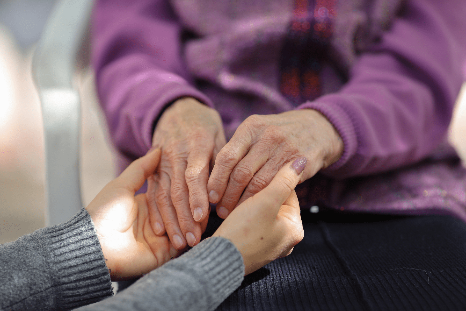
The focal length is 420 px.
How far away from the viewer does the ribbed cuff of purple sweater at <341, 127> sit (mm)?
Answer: Maybe 460 millimetres.
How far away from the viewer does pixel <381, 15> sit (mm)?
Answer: Maybe 585 millimetres.
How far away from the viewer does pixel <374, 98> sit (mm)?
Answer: Maybe 499 millimetres.
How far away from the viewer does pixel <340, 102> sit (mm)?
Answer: Maybe 473 millimetres.
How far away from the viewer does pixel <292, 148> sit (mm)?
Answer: Maybe 415 millimetres.
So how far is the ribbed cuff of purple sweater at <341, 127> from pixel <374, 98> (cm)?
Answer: I'd say 7.2 centimetres.
